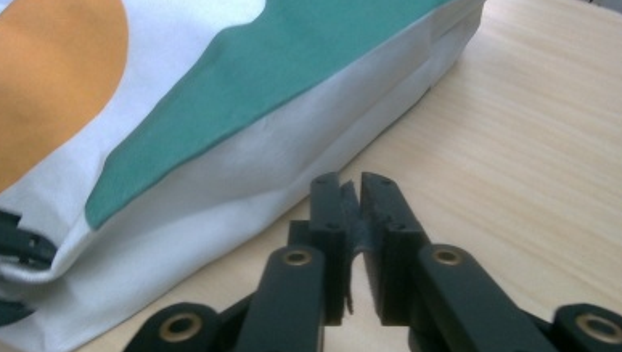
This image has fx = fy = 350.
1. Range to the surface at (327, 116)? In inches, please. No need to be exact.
~6 in.
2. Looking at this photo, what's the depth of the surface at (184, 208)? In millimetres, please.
~151 mm.
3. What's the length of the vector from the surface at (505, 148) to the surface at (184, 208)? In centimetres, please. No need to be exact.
~20 cm.
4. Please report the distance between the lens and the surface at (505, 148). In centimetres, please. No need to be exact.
~23 cm.
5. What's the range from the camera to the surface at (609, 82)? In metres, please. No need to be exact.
~0.28 m.
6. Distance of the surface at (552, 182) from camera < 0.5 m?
Yep.
